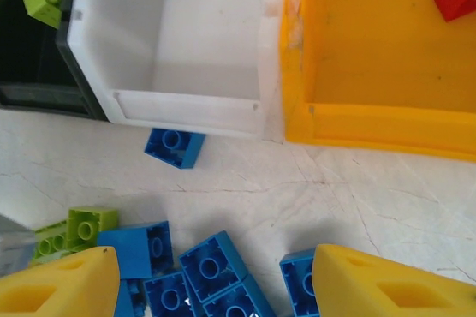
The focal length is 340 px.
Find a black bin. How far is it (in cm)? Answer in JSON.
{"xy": [16, 88], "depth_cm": 24.6}
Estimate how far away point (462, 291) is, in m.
0.064
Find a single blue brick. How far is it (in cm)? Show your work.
Location: (173, 146)
Endpoints: (149, 137), (199, 154)
Size in pixels = sqrt((199 - 149)^2 + (154 - 137)^2) = 53 px
Actual size: about 3.6 cm
Depth = focal length * actual size / size in pixels = 340 * 3.6 / 53 = 23.1 cm
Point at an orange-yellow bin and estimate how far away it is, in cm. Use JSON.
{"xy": [384, 131], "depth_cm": 16.4}
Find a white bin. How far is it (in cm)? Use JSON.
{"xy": [187, 106], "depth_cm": 20.0}
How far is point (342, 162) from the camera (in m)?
0.206
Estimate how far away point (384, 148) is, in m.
0.168
